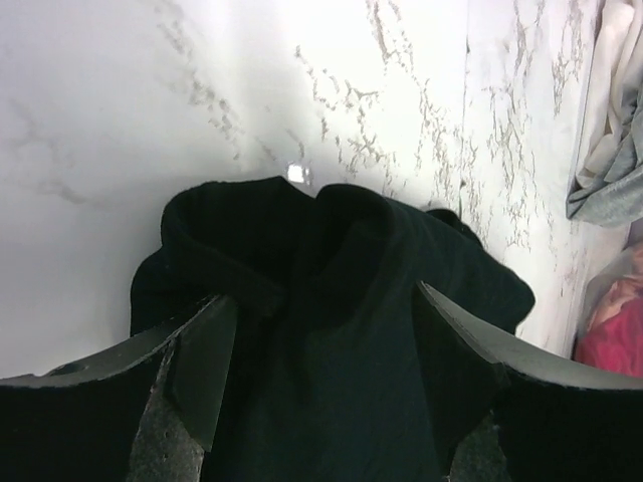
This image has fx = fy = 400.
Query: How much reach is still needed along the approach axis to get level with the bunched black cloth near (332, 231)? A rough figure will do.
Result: Roughly 0.03 meters ahead of the tips.
